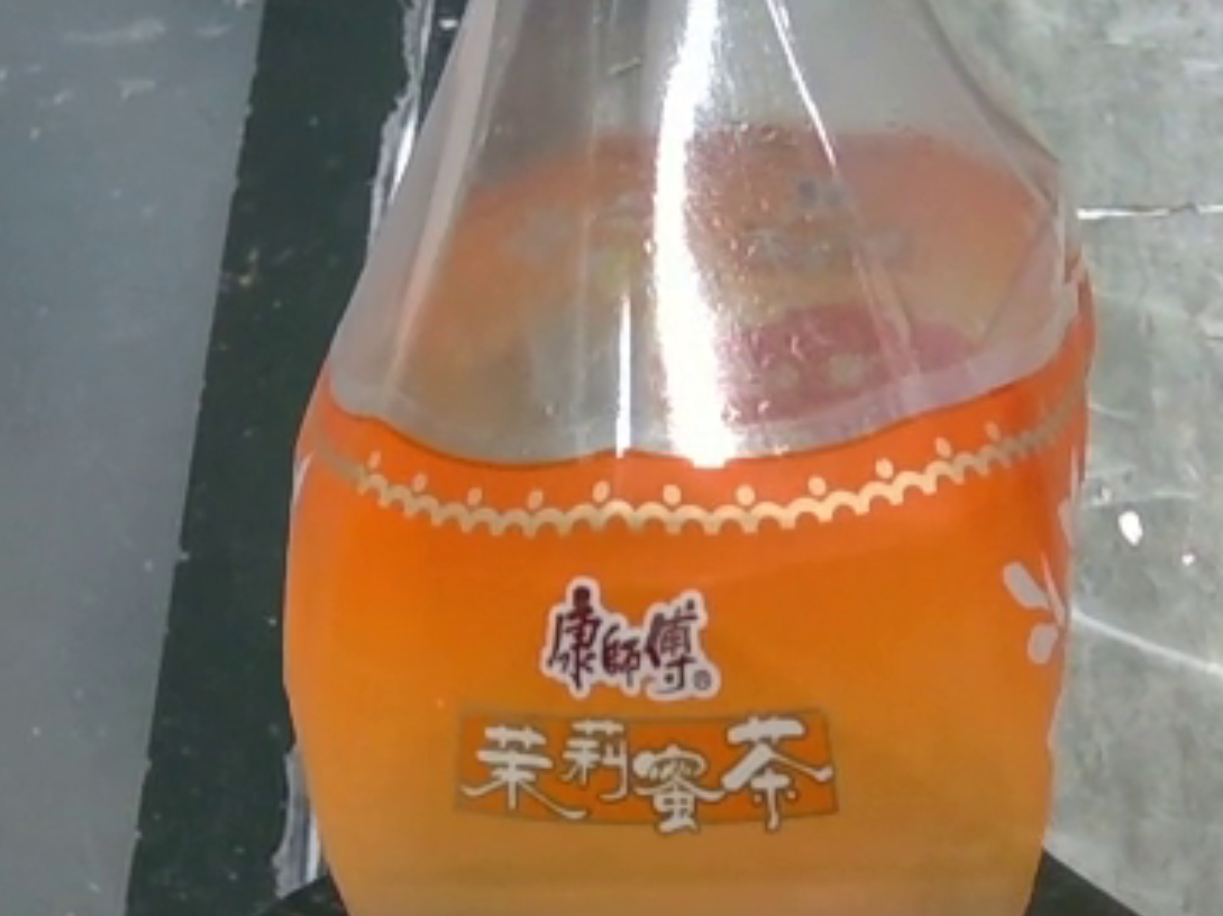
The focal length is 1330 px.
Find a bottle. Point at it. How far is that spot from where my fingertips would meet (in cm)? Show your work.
Where the fingertips would meet: pixel (725, 778), depth ≈ 14.9 cm
Bottle: pixel (692, 449), depth ≈ 8.0 cm
Ahead = object depth − fingertip depth = 8.0 − 14.9 = -6.9 cm
Right of the fingertips ≈ 0.0 cm
Down from the fingertips ≈ -2.8 cm
Total distance = √(ahead² + right² + down²) = √((-6.9)² + 0.0² + (-2.8)²) = 7.4 cm
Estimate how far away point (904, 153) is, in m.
0.093
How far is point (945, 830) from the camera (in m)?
0.079
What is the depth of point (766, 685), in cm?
7.8
